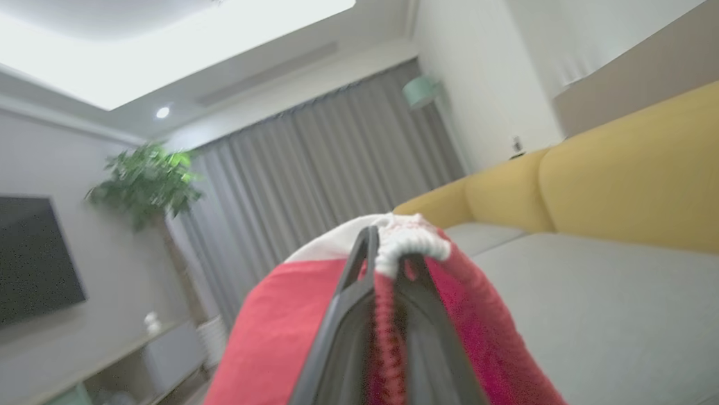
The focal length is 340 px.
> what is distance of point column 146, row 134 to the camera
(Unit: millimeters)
3753 millimeters
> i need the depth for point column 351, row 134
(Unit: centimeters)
371.7 centimeters
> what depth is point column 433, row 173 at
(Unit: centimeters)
365.3 centimeters
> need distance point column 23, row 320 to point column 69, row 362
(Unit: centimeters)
40.8 centimeters
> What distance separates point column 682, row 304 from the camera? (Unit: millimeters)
505 millimeters
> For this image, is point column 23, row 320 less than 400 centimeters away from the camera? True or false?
true
